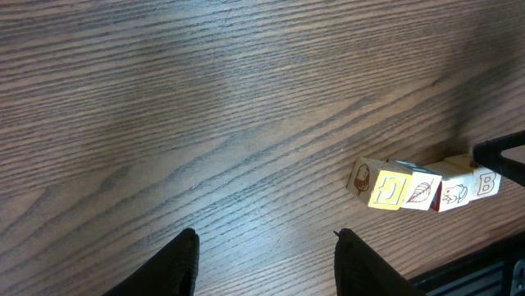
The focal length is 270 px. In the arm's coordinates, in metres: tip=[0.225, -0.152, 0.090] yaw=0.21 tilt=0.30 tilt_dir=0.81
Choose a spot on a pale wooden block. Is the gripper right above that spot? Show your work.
Pale wooden block: pixel (378, 182)
Going straight down, the gripper lands at: (227, 156)
Offset right in the image: about 0.104 m
Offset up in the image: about -0.017 m
Image right, in the arm's axes = (cos(yaw), sin(yaw)) = (cos(0.21), sin(0.21)) = (0.978, 0.208)
Image up, in the arm's axes = (-sin(yaw), cos(yaw)) = (-0.208, 0.978)
Move = offset right * image right + offset up * image up = 0.104 * (0.978, 0.208) + (-0.017) * (-0.208, 0.978) = (0.105, 0.005) m
Target = tip + move = (0.225, -0.152) + (0.105, 0.005) = (0.330, -0.147) m
Distance to move = sqrt(0.105^2 + 0.005^2) = 0.105 m
Lined up (within 0.02 m)? 0.105 >= 0.02, so no
